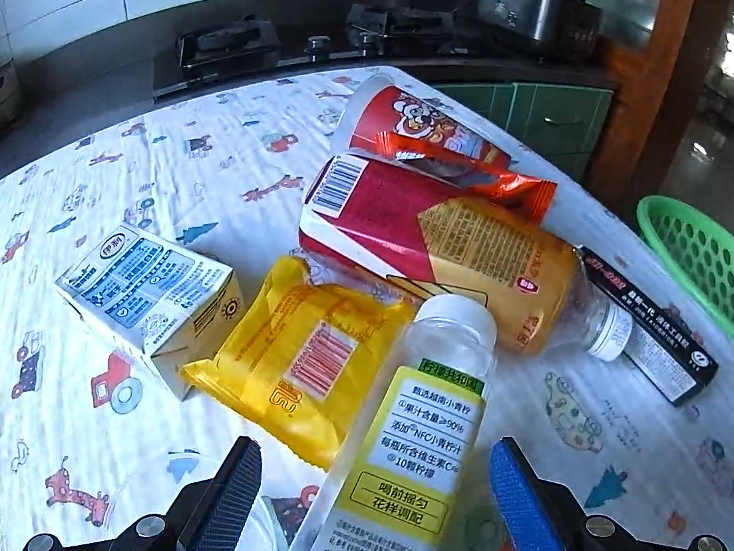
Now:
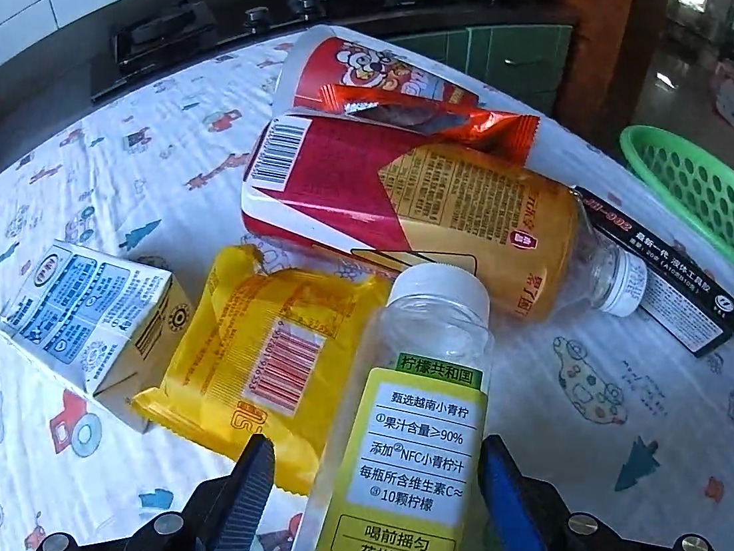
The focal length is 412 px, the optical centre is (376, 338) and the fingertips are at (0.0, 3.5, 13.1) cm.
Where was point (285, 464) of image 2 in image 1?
[308, 441]
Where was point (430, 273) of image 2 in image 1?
[451, 302]
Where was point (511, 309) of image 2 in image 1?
[511, 341]
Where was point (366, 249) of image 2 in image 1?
[399, 276]
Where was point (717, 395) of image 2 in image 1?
[690, 442]
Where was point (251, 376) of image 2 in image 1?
[293, 362]
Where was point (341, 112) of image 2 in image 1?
[392, 158]
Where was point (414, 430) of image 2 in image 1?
[427, 417]
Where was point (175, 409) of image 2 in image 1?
[221, 381]
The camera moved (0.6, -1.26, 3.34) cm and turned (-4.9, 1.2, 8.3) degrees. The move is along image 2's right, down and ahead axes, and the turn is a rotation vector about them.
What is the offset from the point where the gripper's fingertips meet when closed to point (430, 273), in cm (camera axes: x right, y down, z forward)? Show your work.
Same point in image 1: (451, 302)
Lens distortion: small
With the camera's turn undone = (451, 302) rotated by (4.9, -1.2, -8.3) degrees = (434, 256)
Shift in y = 256 - 273 = -17 px
Pixels from centre = 256 - 338 = -82 px
Depth = (focal length × move down - pixels from centre × move ahead) / shift = (412 × (-1.26) - (-82) × 3.34) / (-17) = (-519.12 - (-273.88)) / (-17) = -245.24 / (-17) = 14.4 cm
Right of the camera = (x - centre x) × depth / focal length = (430 - 376) × 14.4 / 412 = 1.9 cm
Down from the camera = (y - centre y) × depth / focal length = (273 - 338) × 14.4 / 412 = -2.3 cm
Offset = (right, down, depth) - fingertips = (1.9, -2.3, 14.4) - (0.0, 3.5, 13.1) = (1.9, -5.8, 1.3) cm
Is that point where the fingertips would close? no
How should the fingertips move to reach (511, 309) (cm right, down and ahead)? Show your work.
Same point in image 1: (511, 341)
Lens distortion: small
With the camera's turn undone = (511, 341) rotated by (4.9, -1.2, -8.3) degrees = (499, 287)
Shift in y = 287 - 309 = -22 px
Pixels from centre = 287 - 338 = -51 px
Depth = (focal length × move down - pixels from centre × move ahead) / shift = (412 × (-1.26) - (-51) × 3.34) / (-22) = (-519.12 - (-170.34)) / (-22) = -348.78 / (-22) = 15.9 cm
Right of the camera ≈ 5.4 cm
Down from the camera ≈ -1.2 cm
Offset = (right, down, depth) - fingertips = (5.4, -1.2, 15.9) - (0.0, 3.5, 13.1) = (5.4, -4.7, 2.8) cm
Is that point where the fingertips would close? no
